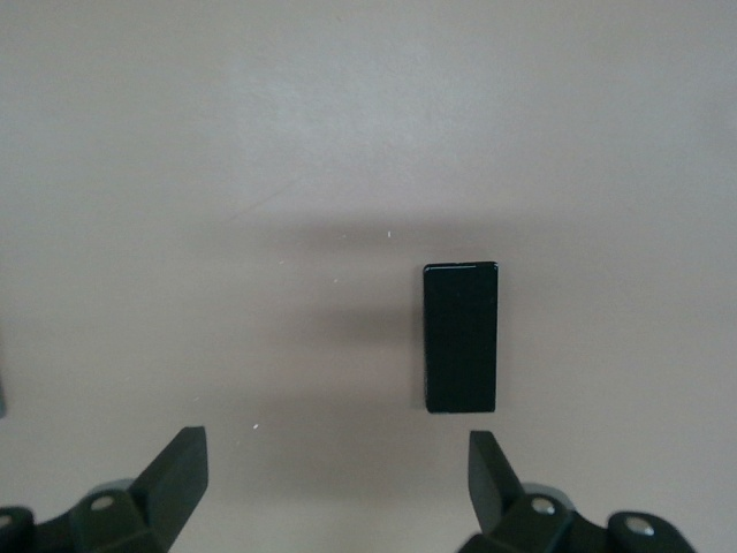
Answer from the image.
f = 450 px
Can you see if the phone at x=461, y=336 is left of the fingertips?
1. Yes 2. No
2

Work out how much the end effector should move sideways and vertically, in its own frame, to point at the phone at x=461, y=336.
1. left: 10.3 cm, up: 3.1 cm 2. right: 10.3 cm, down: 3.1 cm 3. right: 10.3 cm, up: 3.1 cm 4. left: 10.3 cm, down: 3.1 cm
2

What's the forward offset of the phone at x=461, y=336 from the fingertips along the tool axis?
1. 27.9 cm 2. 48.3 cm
1

